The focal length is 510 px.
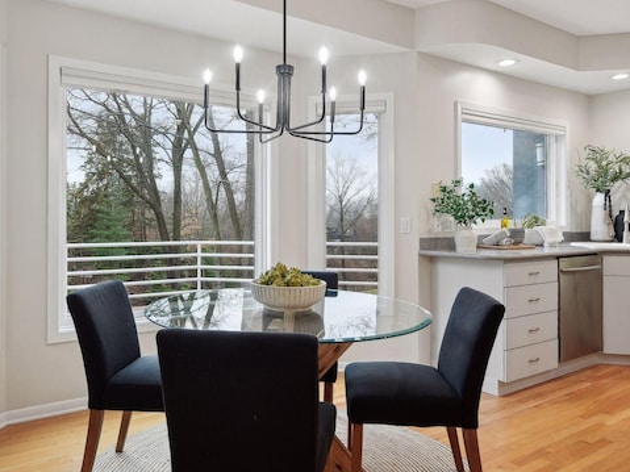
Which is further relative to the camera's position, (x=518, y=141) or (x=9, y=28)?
(x=518, y=141)

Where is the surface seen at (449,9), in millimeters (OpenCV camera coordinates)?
(904, -1529, 3509)

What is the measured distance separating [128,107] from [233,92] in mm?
697

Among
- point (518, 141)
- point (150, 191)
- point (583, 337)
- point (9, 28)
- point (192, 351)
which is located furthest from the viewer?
point (518, 141)

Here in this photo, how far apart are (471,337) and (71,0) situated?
105 inches

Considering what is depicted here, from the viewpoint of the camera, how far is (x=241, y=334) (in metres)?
1.31

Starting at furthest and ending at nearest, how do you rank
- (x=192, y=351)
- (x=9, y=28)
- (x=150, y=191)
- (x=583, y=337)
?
(x=583, y=337)
(x=150, y=191)
(x=9, y=28)
(x=192, y=351)

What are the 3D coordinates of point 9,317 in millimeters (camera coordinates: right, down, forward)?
(-1659, 443, 2710)

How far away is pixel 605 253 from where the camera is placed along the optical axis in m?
4.05

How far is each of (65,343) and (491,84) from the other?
3.61 m

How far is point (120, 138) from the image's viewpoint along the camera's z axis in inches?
124

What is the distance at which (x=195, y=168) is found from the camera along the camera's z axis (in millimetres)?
3412

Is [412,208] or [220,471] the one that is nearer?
[220,471]

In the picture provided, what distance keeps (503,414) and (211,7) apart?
9.46 ft

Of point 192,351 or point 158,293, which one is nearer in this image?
point 192,351

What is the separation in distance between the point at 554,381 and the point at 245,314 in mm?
2691

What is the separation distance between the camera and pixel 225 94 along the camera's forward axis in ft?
11.2

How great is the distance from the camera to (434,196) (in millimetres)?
3759

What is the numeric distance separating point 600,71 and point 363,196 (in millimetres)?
2270

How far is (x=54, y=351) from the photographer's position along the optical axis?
285 centimetres

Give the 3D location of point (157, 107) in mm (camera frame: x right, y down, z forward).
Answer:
(-1017, -829, 3255)

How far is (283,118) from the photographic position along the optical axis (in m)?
2.04

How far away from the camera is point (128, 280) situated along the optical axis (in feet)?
10.5
